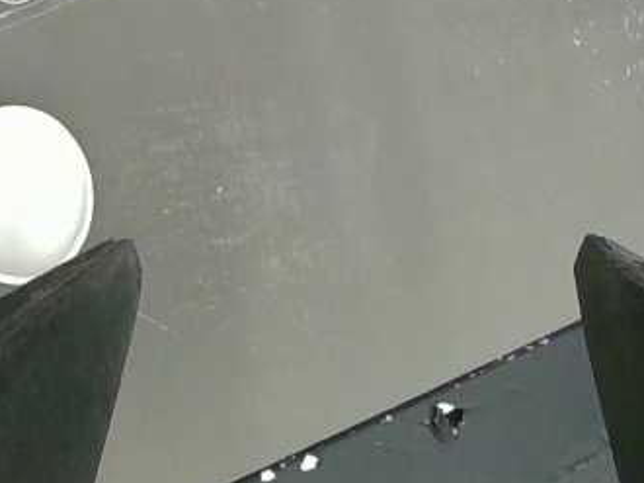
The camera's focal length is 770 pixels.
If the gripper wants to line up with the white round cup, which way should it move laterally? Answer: Left.
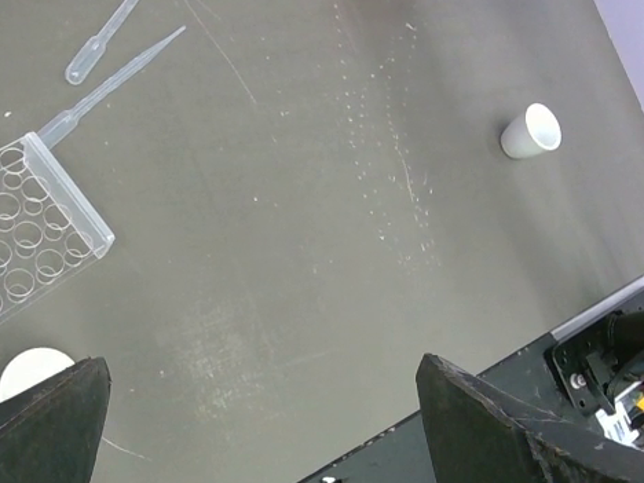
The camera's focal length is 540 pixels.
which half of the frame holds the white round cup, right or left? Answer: Left.
